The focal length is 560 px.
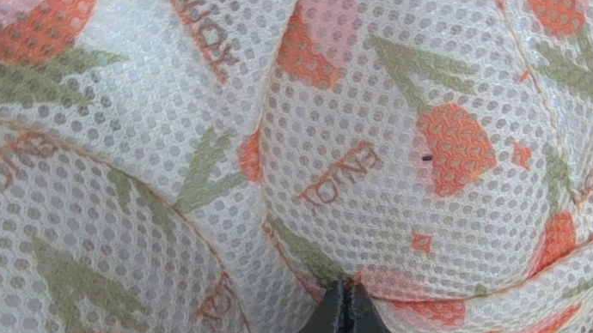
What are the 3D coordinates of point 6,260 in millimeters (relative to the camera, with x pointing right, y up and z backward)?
(-61, -20, -123)

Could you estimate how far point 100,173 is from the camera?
0.129 m

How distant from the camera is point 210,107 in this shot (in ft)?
0.431

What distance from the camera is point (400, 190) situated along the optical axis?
13.5cm

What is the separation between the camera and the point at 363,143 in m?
0.134

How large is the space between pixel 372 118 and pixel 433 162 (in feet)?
0.060

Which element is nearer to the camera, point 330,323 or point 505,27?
point 330,323

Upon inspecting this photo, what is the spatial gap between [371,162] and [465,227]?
1.16 inches

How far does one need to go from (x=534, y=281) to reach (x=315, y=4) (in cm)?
9.1

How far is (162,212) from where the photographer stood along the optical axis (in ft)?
0.435

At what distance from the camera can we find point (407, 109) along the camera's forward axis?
133mm

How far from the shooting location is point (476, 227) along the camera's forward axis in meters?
0.138

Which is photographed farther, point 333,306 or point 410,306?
point 410,306

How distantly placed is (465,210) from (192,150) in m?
0.068

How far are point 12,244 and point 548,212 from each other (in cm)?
12.8

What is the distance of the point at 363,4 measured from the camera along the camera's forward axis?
0.132 meters

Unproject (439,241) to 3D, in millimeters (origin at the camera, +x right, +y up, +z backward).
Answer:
(37, -19, -138)

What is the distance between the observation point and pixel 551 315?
15.0 centimetres

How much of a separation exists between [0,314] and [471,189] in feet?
0.364

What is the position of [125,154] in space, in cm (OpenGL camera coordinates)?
(-3.8, 0.2, -12.9)

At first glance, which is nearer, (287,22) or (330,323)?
(330,323)
